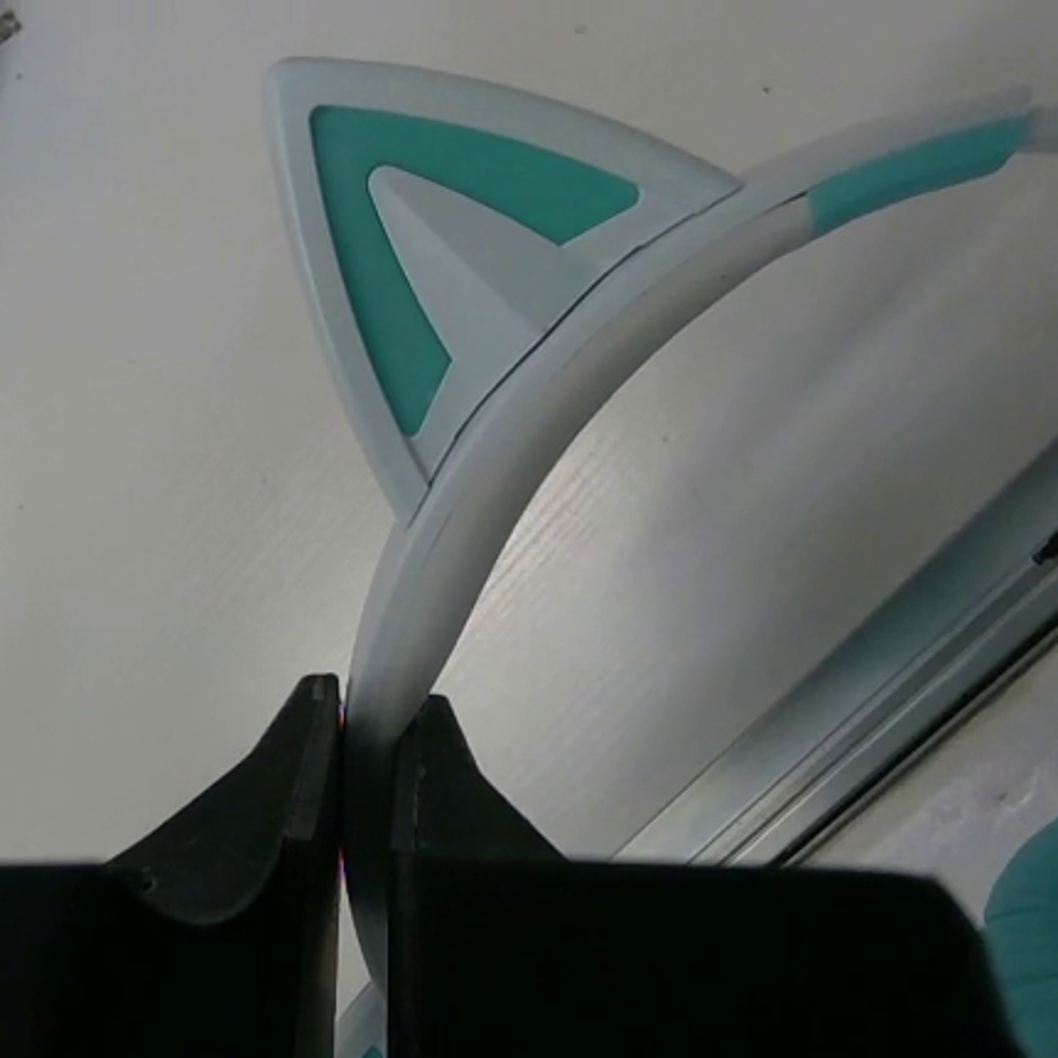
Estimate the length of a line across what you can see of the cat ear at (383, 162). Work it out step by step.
Physical size ~ 4.1 cm
Edges: (285, 64), (551, 330)
Size in pixels = sqrt((551 - 285)**2 + (330 - 64)**2) = 376 px
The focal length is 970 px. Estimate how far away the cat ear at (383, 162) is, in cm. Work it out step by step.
Distance from the camera = focal length * physical size / size in pixels = 970 * 4.1 / 376 = 10.6 cm
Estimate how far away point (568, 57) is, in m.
0.31
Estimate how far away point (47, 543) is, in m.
0.39
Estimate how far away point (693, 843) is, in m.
0.33
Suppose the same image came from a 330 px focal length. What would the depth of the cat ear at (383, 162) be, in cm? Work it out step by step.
Distance from the camera = focal length * physical size / size in pixels = 330 * 4.1 / 376 = 3.6 cm
